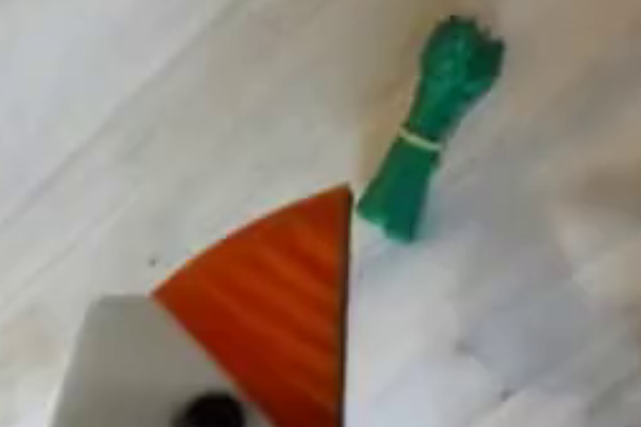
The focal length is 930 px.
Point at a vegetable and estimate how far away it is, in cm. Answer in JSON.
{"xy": [423, 133], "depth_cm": 39.2}
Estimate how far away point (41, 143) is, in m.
0.498
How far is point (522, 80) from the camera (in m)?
0.400
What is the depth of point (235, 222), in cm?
44.8
